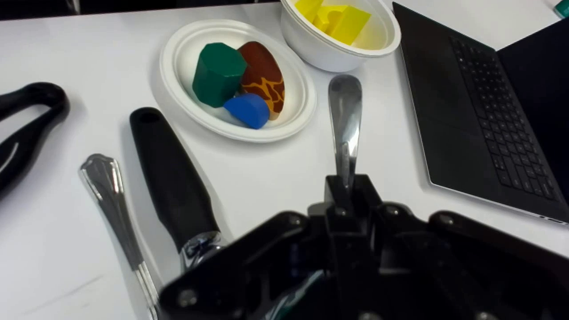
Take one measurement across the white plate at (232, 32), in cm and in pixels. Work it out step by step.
Actual size ≈ 14.9 cm
Opposite edges: (167, 41), (308, 122)
Apparent size = √((308 - 167)² + (122 - 41)²) = 163 px
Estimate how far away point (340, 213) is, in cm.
12.6
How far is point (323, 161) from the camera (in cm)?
31.8
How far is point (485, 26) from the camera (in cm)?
66.9
